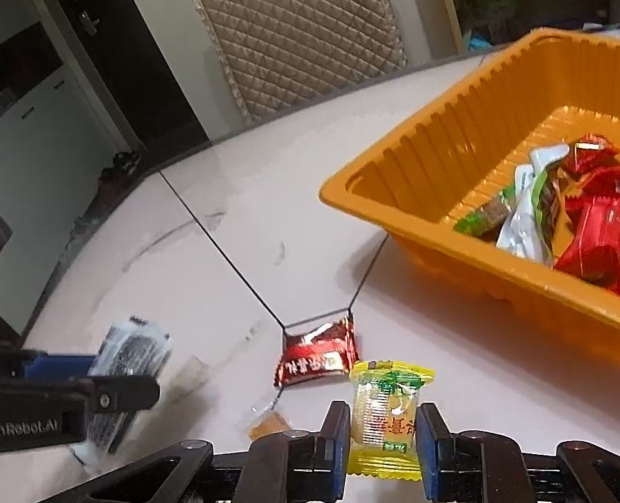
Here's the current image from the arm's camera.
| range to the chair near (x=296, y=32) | 40.8 in |
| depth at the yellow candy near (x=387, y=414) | 5.4 in |
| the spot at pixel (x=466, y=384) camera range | 8.6 in |
